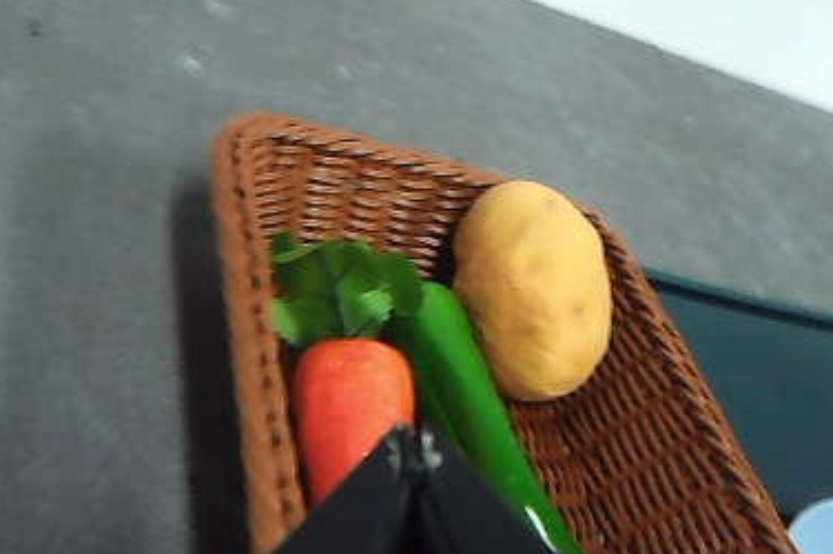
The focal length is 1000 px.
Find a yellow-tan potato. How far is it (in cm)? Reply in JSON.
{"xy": [532, 275], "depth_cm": 39.2}
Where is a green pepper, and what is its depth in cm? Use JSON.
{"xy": [464, 404], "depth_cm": 36.2}
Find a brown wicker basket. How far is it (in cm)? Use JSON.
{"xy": [645, 470], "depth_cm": 38.6}
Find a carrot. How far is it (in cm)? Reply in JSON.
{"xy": [355, 388], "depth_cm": 32.6}
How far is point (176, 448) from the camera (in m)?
0.338
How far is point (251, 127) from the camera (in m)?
0.391
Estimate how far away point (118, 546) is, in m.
0.302
